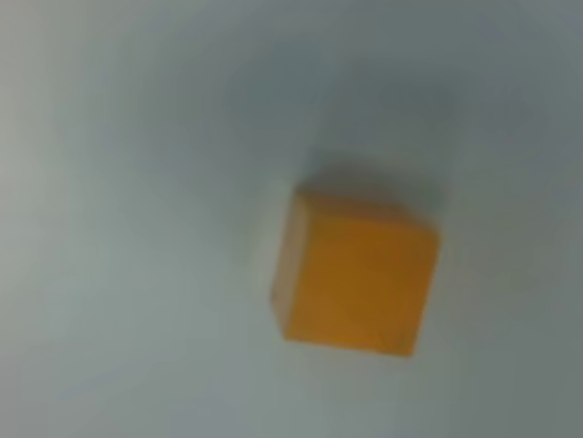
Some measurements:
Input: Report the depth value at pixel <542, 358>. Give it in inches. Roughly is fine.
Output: 13 in
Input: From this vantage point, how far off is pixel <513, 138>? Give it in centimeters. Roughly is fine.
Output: 32 cm
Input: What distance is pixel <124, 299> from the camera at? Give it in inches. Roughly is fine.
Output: 12 in
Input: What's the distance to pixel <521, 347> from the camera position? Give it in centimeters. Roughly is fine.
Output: 33 cm
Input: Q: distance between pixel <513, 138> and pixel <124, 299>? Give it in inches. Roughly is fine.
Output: 5 in
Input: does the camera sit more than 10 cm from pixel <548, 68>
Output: yes
